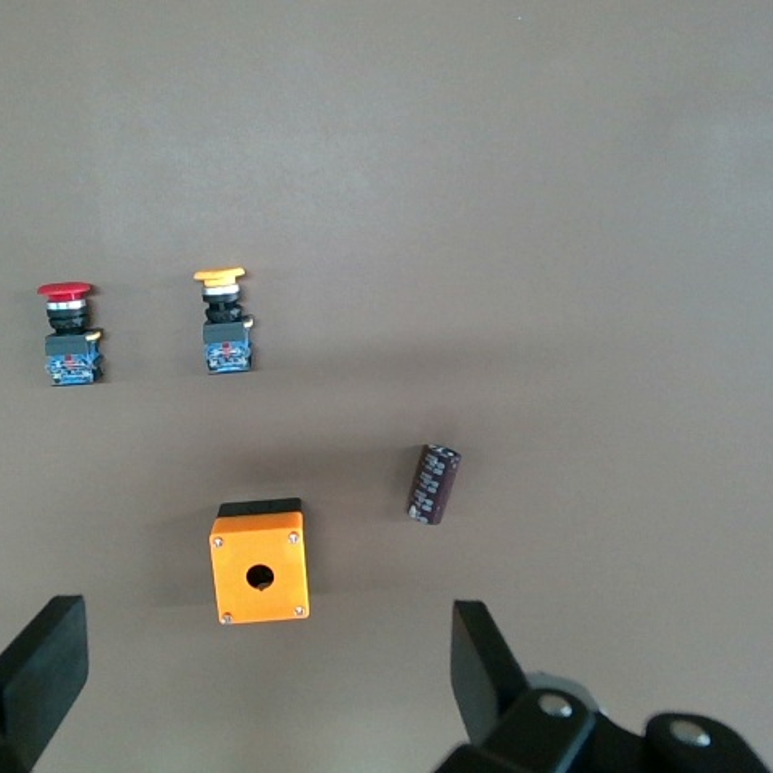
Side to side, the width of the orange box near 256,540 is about 7.1 cm.
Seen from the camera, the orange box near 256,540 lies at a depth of 48.1 cm.
